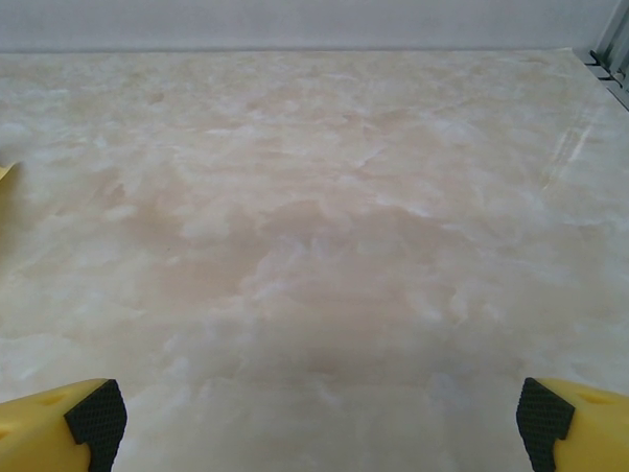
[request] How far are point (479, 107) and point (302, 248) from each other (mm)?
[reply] 198
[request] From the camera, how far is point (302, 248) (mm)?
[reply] 225
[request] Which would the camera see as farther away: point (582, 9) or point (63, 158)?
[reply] point (582, 9)
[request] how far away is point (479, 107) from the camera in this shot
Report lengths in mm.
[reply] 320
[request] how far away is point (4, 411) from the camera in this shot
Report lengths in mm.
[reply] 76
